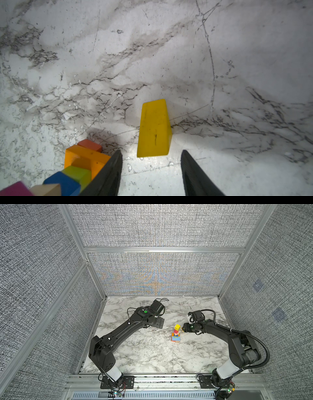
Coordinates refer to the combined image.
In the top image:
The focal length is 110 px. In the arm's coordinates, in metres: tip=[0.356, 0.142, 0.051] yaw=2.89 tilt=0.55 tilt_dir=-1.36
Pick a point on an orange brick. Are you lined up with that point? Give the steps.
Orange brick: at (84, 157)
Going straight down, the gripper lands at: (150, 156)
Gap right in the image ≈ -0.082 m
Gap up in the image ≈ -0.017 m
Image right, in the arm's axes = (cos(yaw), sin(yaw)) = (cos(2.89), sin(2.89)) = (-0.969, 0.249)
Image up, in the arm's axes = (-sin(yaw), cos(yaw)) = (-0.249, -0.969)
Move = gap right × image right + gap up × image up = -0.082 × (-0.969, 0.249) + (-0.017) × (-0.249, -0.969) = (0.084, -0.004) m
New position = tip + move = (0.356, 0.142) + (0.084, -0.004) = (0.440, 0.138) m
Distance to move = √(0.084² + (-0.004)²) = 0.084 m
Lined up (within 0.02 m)? 0.084 ≥ 0.02, so no
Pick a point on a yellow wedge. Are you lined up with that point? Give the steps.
Yellow wedge: at (155, 128)
Going straight down, the gripper lands at: (150, 156)
Gap right in the image ≈ 0.000 m
Gap up in the image ≈ 0.019 m
Image right, in the arm's axes = (cos(yaw), sin(yaw)) = (cos(2.89), sin(2.89)) = (-0.969, 0.249)
Image up, in the arm's axes = (-sin(yaw), cos(yaw)) = (-0.249, -0.969)
Move = gap right × image right + gap up × image up = 0.000 × (-0.969, 0.249) + 0.019 × (-0.249, -0.969) = (-0.005, -0.018) m
New position = tip + move = (0.356, 0.142) + (-0.005, -0.018) = (0.351, 0.124) m
Distance to move = √((-0.005)² + (-0.018)²) = 0.019 m
Lined up (within 0.02 m)? 0.019 < 0.02, so yes
